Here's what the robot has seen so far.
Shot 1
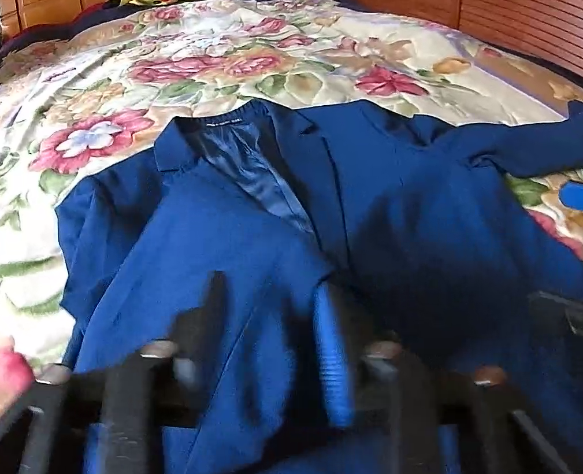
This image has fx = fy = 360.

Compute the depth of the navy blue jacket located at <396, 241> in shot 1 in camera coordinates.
31.2 cm.
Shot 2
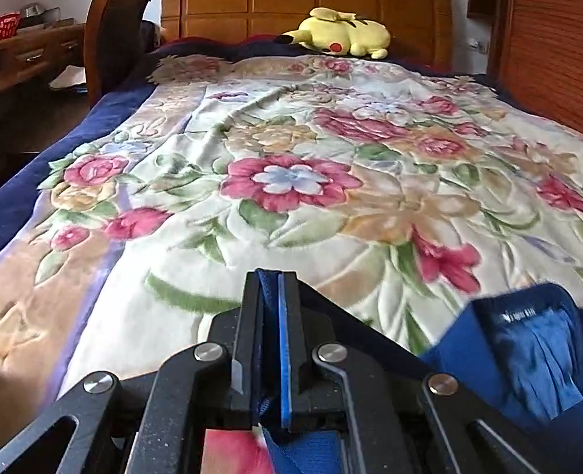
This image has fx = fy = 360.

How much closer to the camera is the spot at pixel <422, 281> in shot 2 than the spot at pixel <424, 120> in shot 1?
7.2 cm.
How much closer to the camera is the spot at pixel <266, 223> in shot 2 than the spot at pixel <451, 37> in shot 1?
24.0 cm.
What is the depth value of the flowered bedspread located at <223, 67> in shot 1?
69.6 cm.
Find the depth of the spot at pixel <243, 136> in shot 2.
66.1 cm.
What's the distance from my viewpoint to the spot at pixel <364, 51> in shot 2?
130.2 cm.
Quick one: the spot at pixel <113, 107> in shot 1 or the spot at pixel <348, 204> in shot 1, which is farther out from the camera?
The spot at pixel <113, 107> in shot 1.
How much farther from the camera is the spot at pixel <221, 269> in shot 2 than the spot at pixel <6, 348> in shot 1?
13.1 cm.
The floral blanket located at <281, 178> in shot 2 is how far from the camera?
52.6 cm.
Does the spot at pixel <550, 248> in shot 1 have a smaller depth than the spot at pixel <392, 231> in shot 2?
Yep.
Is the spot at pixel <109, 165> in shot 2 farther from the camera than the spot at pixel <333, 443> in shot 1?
Yep.
